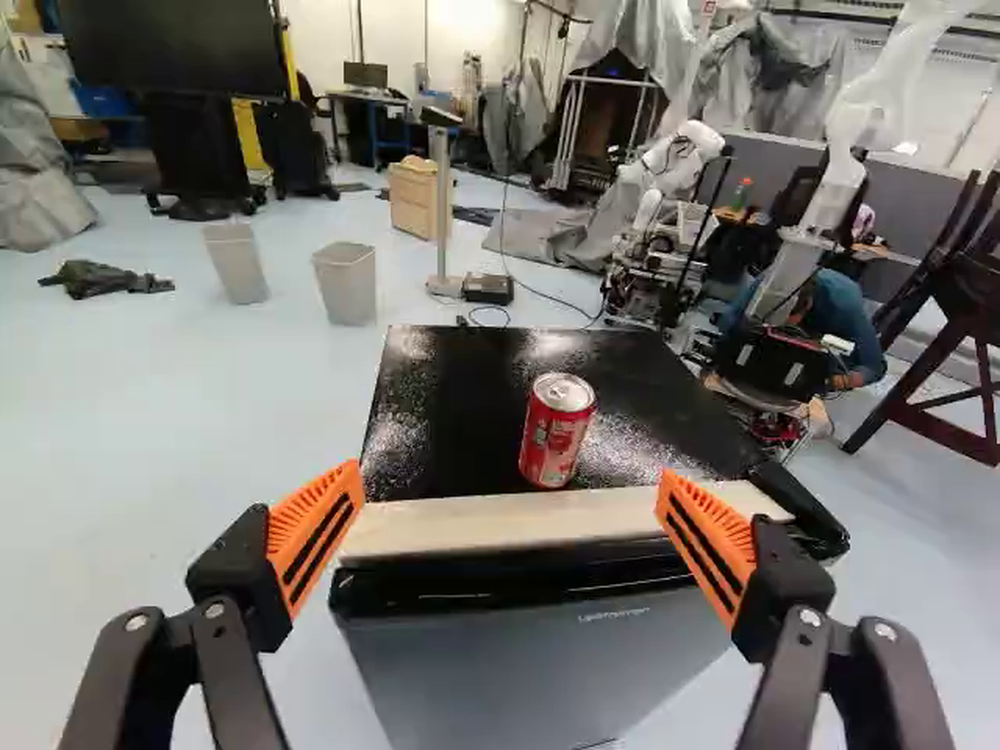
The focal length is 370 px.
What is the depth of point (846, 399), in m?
2.10
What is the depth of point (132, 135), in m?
3.74
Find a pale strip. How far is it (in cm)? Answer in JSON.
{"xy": [502, 527], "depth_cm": 33.7}
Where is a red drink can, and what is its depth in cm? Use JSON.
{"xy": [557, 428], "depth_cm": 32.5}
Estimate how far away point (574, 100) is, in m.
4.40
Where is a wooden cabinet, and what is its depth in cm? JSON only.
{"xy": [416, 202], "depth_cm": 328.3}
